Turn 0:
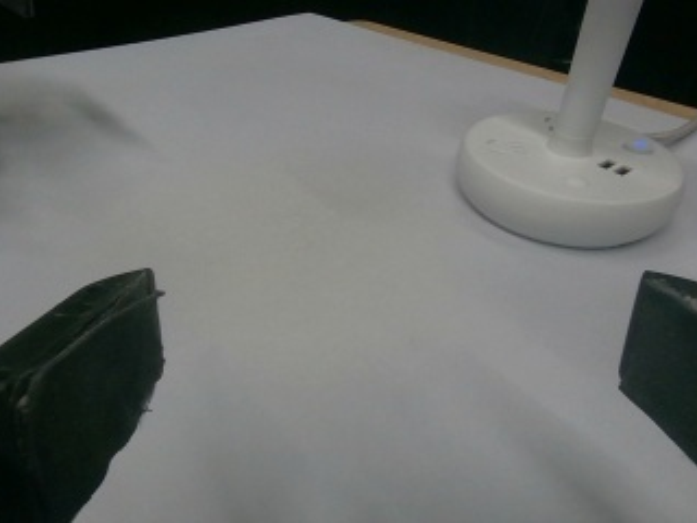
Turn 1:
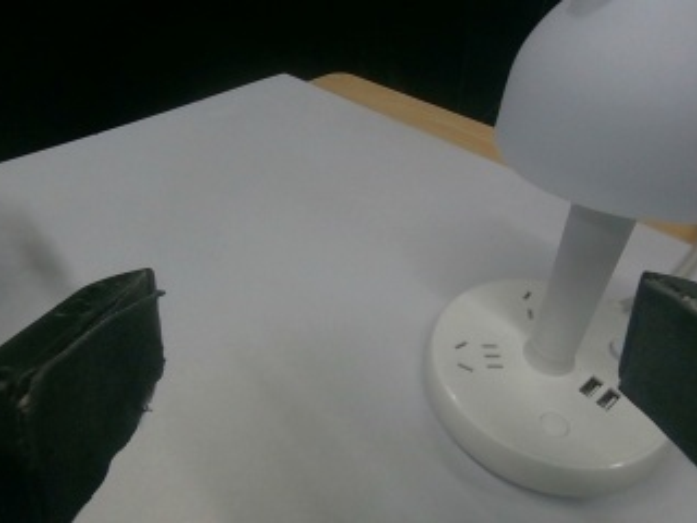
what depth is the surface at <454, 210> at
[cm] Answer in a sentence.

In camera coordinates, the surface at <454, 210> has a depth of 38.5 centimeters.

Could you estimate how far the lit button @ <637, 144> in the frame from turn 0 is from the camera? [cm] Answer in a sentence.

The z-distance from the camera to the lit button @ <637, 144> in the frame from turn 0 is 26.8 centimeters.

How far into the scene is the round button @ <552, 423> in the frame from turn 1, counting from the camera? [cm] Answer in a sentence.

The z-distance from the camera to the round button @ <552, 423> in the frame from turn 1 is 21.0 centimeters.

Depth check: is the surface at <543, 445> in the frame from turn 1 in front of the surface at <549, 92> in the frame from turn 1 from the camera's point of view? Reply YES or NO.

NO

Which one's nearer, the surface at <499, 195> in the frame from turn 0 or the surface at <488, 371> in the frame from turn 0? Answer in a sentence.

Depth-wise, of the surface at <499, 195> in the frame from turn 0 and the surface at <488, 371> in the frame from turn 0, the nearer is the surface at <488, 371> in the frame from turn 0.

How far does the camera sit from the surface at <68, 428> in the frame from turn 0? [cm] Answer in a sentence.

The picture puts the surface at <68, 428> in the frame from turn 0 at a depth of 6.2 centimeters.

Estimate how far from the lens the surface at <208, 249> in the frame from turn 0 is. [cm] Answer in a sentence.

The surface at <208, 249> in the frame from turn 0 has a depth from the camera of 23.7 centimeters.

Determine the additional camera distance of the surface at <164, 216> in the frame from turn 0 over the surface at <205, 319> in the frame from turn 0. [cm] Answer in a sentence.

Seen from the camera, the surface at <164, 216> in the frame from turn 0 lies further off than the surface at <205, 319> in the frame from turn 0 by about 6.0 centimeters.

